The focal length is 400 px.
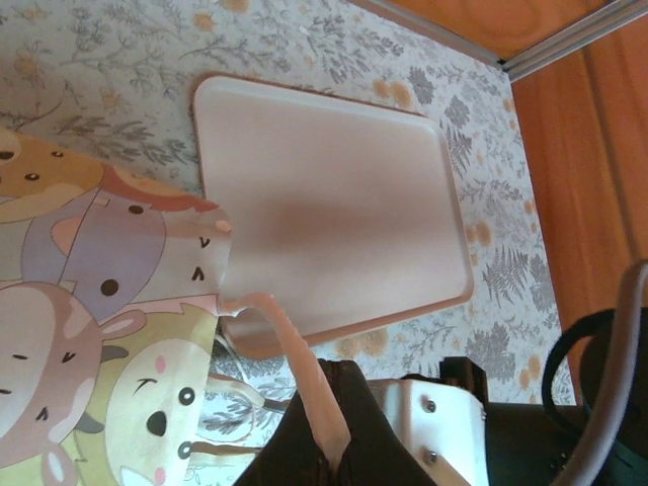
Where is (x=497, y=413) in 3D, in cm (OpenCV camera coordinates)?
(9.4, 9.3, 21.3)

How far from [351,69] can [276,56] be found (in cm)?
11.4

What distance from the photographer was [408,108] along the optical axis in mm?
567

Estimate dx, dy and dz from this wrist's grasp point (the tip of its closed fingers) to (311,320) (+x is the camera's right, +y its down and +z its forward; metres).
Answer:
(-0.015, 0.046, 0.303)

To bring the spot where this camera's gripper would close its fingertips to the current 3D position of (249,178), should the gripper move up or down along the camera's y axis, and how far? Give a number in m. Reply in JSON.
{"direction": "up", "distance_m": 0.095}

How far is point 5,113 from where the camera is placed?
27.9 cm

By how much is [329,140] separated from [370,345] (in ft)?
0.79

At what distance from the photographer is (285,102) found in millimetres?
432

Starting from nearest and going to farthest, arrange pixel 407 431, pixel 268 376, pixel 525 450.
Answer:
pixel 407 431 < pixel 525 450 < pixel 268 376

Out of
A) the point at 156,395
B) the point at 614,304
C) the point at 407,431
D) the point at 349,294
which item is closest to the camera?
the point at 156,395

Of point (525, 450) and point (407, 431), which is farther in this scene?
point (525, 450)

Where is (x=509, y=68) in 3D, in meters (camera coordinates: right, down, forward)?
(0.387, -0.363, 0.819)

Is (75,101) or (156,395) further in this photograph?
(75,101)

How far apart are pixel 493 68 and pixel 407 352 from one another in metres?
0.59

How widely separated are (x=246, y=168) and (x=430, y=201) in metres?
0.28

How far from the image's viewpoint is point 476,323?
569 mm

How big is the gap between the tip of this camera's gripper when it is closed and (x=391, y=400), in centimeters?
8.6

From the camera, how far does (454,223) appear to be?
1.898 feet

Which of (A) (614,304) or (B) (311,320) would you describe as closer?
(B) (311,320)

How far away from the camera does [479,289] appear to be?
0.59 meters

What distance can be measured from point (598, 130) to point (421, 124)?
39.4 centimetres

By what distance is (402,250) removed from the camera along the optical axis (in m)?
0.50

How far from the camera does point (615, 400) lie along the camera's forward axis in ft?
0.42

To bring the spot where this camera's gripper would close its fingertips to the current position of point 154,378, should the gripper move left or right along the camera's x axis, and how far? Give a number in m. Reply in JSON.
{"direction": "left", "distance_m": 0.061}

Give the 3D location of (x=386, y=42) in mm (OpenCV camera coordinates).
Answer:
(89, -288, 565)

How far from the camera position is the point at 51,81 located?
300 mm

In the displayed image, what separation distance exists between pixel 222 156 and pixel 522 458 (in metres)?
0.33
